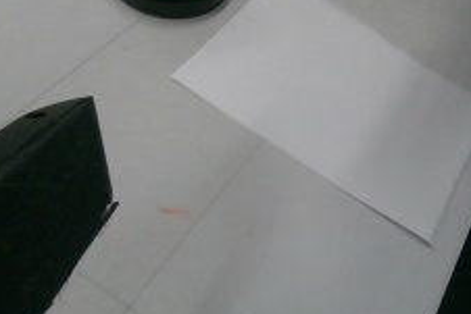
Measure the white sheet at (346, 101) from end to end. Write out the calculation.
Real size ≈ 14.8 cm
Endpoints: (226, 25), (457, 173)
Size in the image = √((457 - 226)² + (173 - 25)²) = 274 px
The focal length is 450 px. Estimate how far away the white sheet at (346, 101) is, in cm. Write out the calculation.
Distance = focal length · real size / size in the image = 450 · 14.8 / 274 = 24.3 cm
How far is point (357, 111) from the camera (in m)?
0.241
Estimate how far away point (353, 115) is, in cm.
23.9
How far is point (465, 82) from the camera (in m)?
0.272
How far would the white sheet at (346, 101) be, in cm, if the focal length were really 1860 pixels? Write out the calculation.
Distance = focal length · real size / size in the image = 1860 · 14.8 / 274 = 100.5 cm
